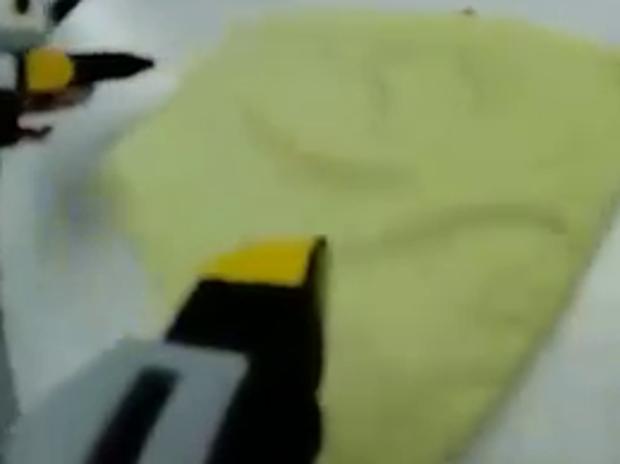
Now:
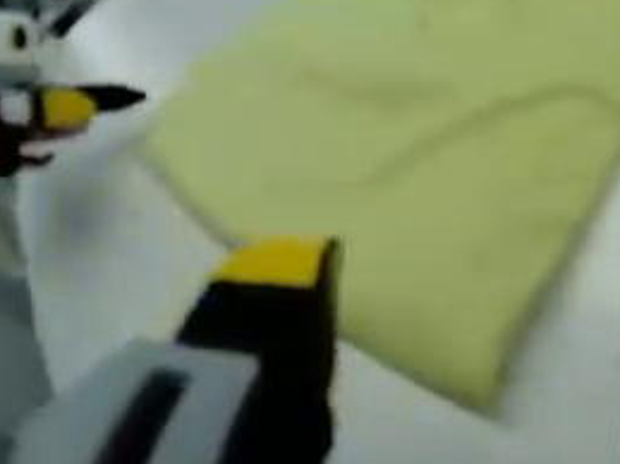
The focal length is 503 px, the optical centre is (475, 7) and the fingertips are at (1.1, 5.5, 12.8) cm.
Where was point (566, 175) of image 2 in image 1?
[527, 291]
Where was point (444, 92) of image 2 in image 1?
[404, 172]
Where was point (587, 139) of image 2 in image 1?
[546, 265]
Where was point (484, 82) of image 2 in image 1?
[447, 169]
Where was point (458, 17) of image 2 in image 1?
[423, 84]
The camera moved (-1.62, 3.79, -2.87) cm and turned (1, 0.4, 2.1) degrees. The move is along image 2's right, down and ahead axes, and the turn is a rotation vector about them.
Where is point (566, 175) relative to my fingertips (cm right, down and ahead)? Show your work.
Same point in image 1: (527, 291)
Lens distortion: too large to triangulate
Depth by eye: about 17.0 cm
Right of the camera: about 3.2 cm
Down from the camera: about 6.0 cm
From the fingertips = (right, down, depth) - fingertips = (3.2, 6.0, 17.0) - (1.1, 5.5, 12.8) = (2.1, 0.5, 4.2) cm
Between the fingers? no
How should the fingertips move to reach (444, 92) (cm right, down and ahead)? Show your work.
Same point in image 1: (404, 172)
Lens distortion: too large to triangulate
Depth by eye: about 23.7 cm
Right of the camera = (x - centre x) * depth / focal length = (444 - 475) * 23.7 / 503 = -1.5 cm
Down from the camera = (y - centre y) * depth / focal length = (92 - 7) * 23.7 / 503 = 4.0 cm
From the fingertips = (right, down, depth) - fingertips = (-1.5, 4.0, 23.7) - (1.1, 5.5, 12.8) = (-2.6, -1.5, 10.9) cm
Between the fingers? no
